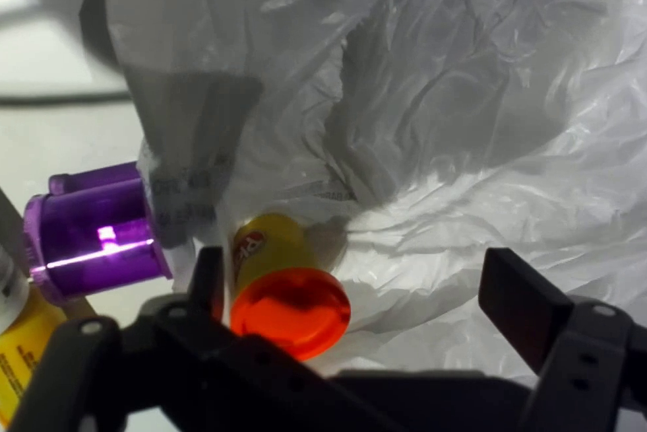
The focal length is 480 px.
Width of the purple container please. 46 millimeters
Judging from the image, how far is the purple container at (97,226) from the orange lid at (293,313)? 86 millimeters
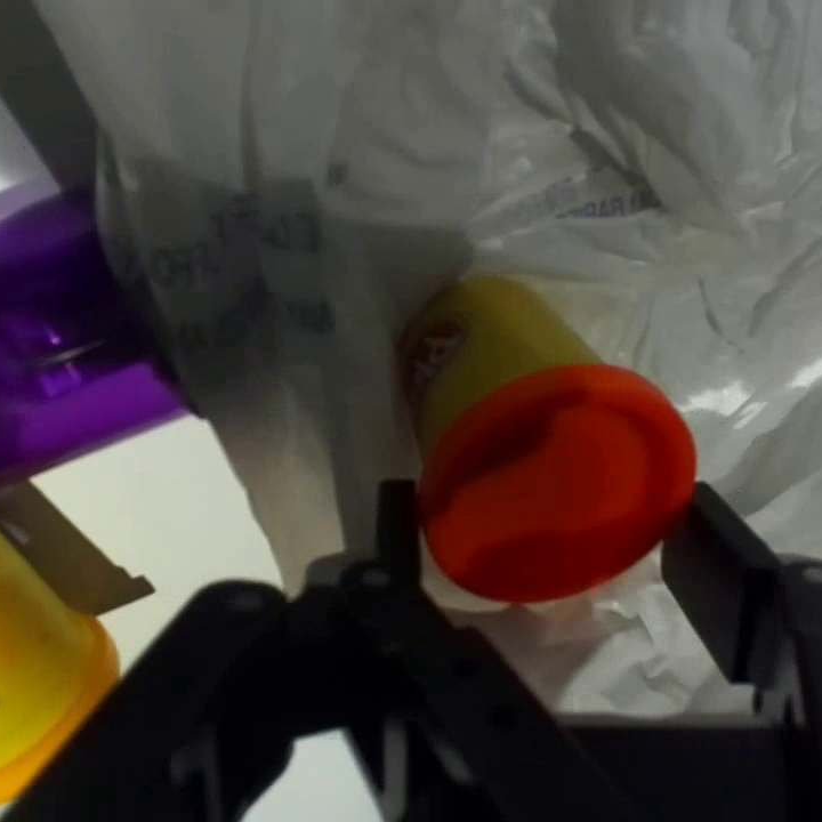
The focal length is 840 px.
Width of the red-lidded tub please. 59 millimeters
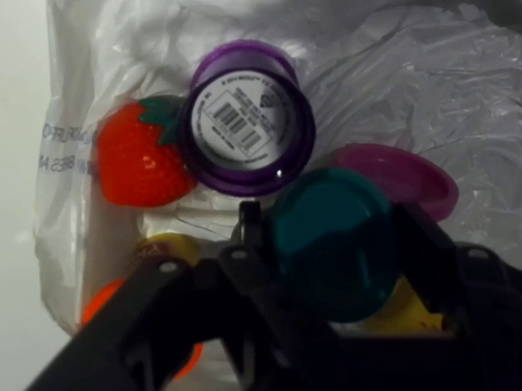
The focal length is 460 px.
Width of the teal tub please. 41 millimeters
